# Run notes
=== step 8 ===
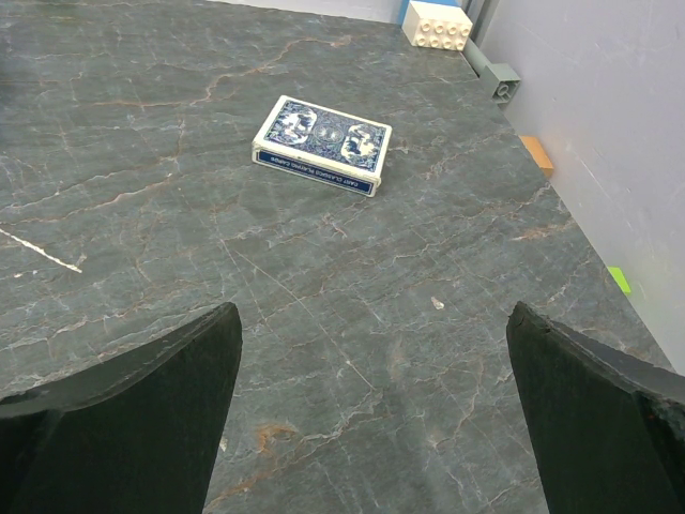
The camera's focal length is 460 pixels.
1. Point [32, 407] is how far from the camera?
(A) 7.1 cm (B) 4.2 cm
A
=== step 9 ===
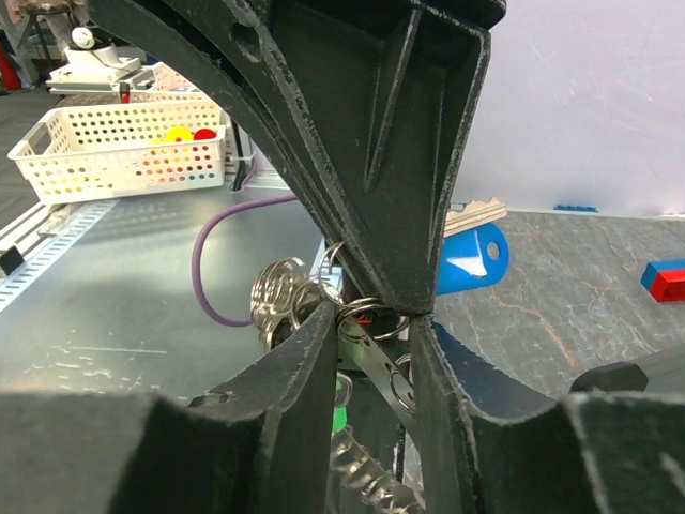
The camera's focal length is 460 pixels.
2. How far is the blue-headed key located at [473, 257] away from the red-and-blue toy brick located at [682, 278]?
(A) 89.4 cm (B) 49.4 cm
B
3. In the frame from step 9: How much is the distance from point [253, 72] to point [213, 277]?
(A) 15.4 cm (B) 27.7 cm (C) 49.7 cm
C
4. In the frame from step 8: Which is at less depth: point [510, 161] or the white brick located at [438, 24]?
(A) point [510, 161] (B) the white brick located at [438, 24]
A
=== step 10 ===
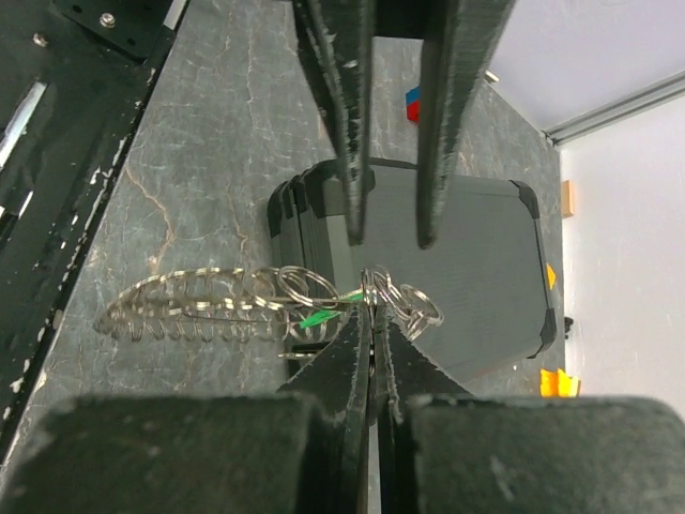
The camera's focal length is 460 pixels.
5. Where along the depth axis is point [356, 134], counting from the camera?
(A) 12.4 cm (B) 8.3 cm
A
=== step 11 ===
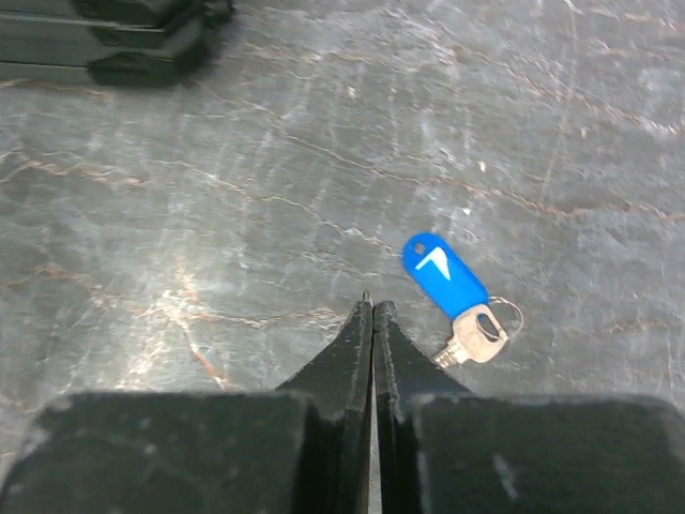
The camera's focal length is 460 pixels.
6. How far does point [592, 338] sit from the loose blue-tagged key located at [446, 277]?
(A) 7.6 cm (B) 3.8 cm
A
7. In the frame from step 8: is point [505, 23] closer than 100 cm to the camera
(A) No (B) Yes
B
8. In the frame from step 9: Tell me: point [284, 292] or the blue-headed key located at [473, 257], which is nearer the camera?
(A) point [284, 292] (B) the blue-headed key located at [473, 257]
B
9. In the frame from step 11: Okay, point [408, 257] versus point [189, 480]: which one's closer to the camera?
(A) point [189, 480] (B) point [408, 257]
A
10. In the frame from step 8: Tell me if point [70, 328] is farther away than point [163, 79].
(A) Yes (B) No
B
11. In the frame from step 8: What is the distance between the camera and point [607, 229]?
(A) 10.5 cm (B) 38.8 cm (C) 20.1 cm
B
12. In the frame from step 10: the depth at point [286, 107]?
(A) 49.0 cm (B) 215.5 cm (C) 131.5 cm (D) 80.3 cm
A
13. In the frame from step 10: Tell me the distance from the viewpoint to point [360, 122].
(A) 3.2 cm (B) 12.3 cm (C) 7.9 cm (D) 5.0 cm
B
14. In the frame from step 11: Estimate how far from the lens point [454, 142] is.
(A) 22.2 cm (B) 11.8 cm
A
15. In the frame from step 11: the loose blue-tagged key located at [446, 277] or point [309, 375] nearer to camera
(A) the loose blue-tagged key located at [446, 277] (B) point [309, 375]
B
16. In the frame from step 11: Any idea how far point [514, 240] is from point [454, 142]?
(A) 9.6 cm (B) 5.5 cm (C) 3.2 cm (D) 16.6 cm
B
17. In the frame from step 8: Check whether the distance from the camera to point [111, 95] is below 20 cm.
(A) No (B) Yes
A
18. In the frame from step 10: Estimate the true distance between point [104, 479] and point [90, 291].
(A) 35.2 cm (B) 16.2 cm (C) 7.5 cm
A
